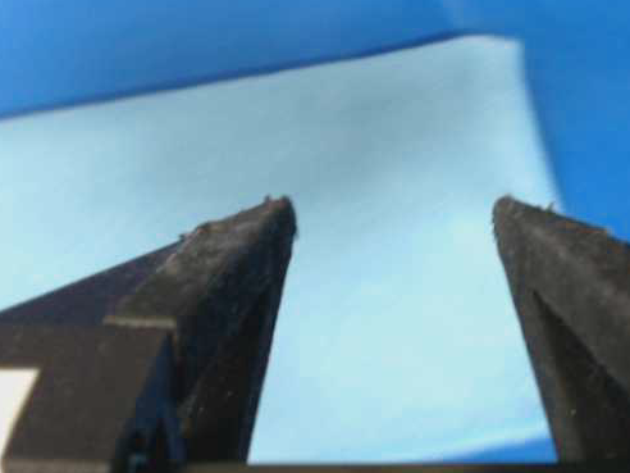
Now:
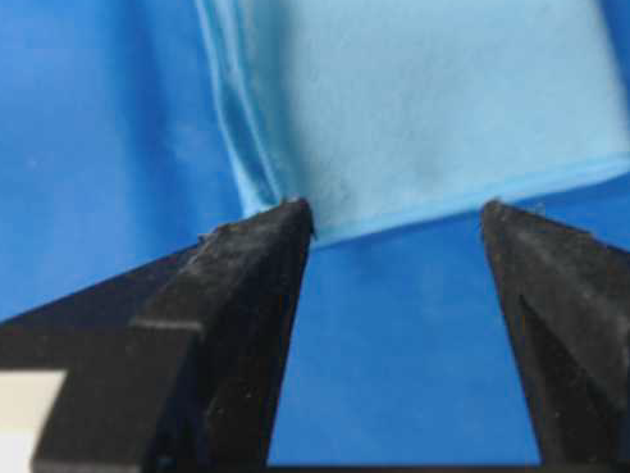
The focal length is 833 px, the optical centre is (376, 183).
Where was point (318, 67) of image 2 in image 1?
out of view
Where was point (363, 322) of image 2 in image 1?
out of view
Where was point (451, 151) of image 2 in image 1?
out of view
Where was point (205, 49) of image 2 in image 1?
out of view
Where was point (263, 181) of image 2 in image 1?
out of view
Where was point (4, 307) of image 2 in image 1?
out of view
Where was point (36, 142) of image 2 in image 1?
out of view
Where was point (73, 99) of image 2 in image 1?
out of view
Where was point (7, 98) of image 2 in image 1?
out of view
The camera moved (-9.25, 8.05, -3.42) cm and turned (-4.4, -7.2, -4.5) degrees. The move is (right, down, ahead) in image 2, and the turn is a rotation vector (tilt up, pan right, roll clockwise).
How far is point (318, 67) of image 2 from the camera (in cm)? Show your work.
Match in image 1: out of view, so can't triangulate
Depth ≈ 31.3 cm
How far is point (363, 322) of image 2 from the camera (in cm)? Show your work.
Match in image 1: out of view, so can't triangulate
Depth ≈ 30.6 cm
